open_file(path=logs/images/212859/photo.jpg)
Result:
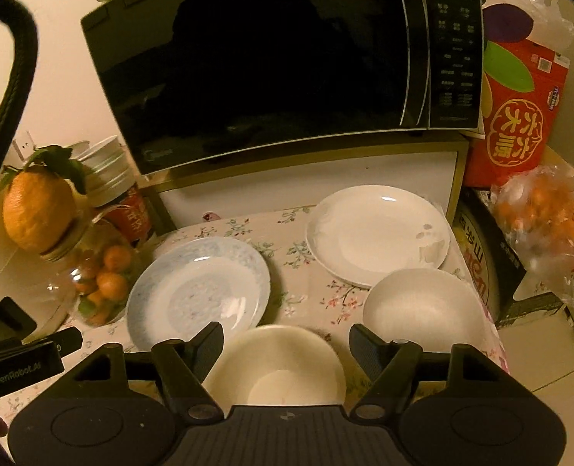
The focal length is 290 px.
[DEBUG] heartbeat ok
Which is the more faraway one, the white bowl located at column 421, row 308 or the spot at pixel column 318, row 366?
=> white bowl located at column 421, row 308
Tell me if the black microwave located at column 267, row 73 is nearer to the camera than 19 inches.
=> Yes
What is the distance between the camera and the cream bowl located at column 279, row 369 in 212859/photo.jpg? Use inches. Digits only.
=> 10
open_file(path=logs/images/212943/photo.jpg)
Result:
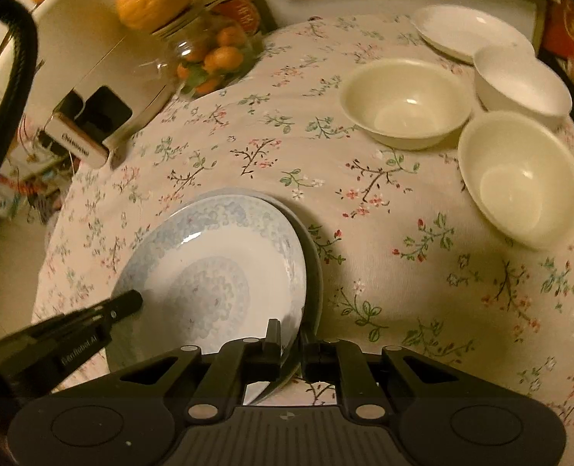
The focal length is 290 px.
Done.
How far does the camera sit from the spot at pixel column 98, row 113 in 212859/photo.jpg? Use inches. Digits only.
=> 18
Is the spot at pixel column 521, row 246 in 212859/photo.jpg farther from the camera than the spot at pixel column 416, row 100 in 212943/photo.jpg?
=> Yes
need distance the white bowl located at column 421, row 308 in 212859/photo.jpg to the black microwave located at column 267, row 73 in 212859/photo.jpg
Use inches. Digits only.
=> 11
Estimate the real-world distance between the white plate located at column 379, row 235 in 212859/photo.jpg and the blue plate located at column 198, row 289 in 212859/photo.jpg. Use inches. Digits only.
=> 9
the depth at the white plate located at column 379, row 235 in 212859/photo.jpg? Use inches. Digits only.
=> 14
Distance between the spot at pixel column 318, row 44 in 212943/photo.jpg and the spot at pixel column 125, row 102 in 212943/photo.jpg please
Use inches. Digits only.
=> 12
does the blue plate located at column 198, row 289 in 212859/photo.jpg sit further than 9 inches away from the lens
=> Yes
